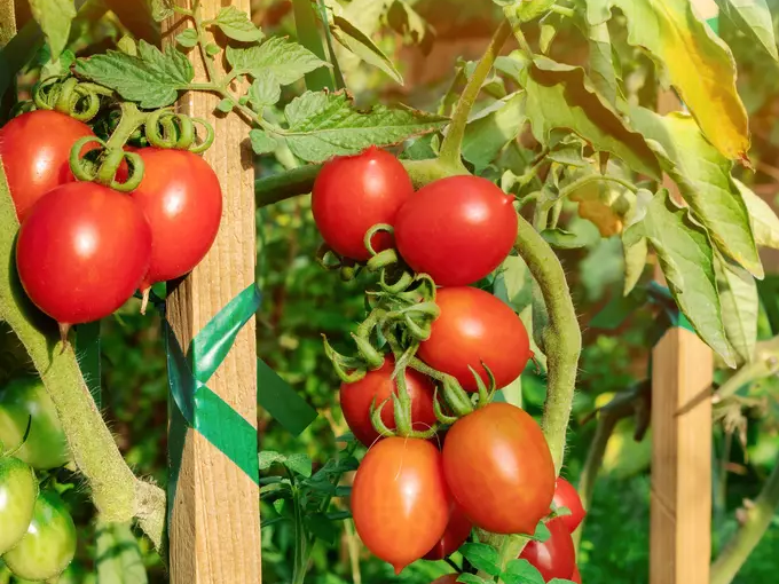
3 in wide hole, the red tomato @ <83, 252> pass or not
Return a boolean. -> true
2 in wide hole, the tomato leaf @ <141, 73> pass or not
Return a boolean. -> true
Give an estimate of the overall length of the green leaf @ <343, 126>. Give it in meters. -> 0.083 m
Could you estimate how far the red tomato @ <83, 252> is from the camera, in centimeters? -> 63.7 cm
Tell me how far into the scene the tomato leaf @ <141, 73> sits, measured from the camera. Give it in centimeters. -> 69.0 cm
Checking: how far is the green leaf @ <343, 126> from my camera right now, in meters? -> 0.710 m
